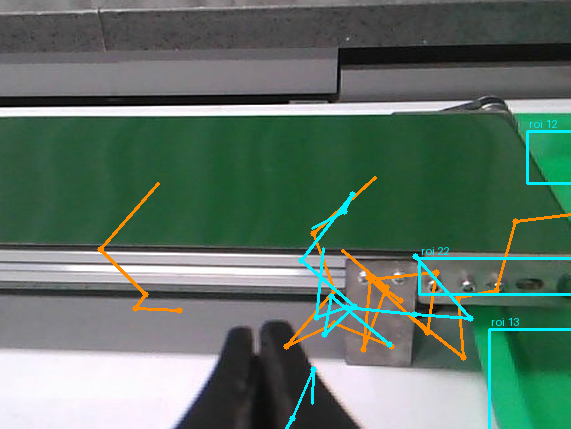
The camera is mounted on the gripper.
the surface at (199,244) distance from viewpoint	0.30 m.
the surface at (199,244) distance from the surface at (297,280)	0.05 m.
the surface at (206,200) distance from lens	0.33 m.
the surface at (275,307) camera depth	0.37 m.
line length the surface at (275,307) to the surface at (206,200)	0.08 m.
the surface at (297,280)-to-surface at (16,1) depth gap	0.30 m.
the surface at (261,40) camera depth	0.56 m.
